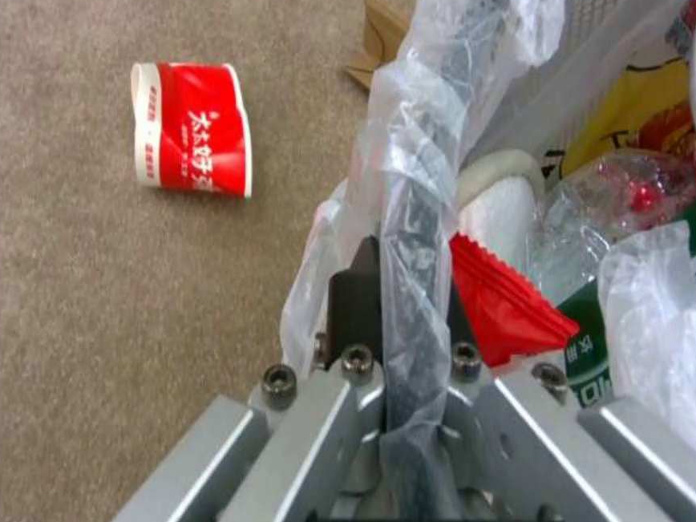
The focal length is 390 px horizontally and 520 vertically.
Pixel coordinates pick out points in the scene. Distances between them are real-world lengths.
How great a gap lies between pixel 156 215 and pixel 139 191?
3.0 centimetres

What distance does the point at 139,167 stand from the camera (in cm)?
36.2

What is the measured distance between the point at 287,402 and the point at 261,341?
0.943 ft

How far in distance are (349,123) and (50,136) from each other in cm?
32.9

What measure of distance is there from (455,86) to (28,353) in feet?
1.293

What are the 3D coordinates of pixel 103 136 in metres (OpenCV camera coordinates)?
(-0.268, -0.102, 0.427)

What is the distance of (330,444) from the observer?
77 millimetres

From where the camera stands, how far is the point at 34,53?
455 millimetres

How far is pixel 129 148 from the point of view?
0.426 metres

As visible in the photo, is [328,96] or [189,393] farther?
[328,96]

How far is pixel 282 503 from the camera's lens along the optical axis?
0.063 metres

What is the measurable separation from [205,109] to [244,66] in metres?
0.124

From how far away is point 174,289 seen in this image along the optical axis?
1.232ft

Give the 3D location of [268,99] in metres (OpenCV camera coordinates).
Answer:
(-0.097, -0.148, 0.480)

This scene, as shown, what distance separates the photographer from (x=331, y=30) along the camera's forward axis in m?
0.542

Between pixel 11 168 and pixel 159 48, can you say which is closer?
pixel 11 168

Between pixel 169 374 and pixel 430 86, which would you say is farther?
pixel 169 374

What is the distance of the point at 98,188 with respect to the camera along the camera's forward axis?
15.88 inches

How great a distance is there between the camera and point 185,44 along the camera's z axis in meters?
0.493

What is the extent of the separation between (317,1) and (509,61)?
50.9 cm

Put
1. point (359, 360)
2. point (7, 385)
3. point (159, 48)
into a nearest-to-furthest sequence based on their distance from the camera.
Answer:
1. point (359, 360)
2. point (7, 385)
3. point (159, 48)

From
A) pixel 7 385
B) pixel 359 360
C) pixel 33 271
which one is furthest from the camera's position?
pixel 33 271

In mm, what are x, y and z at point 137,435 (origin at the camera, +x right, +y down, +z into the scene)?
(-177, 110, 325)
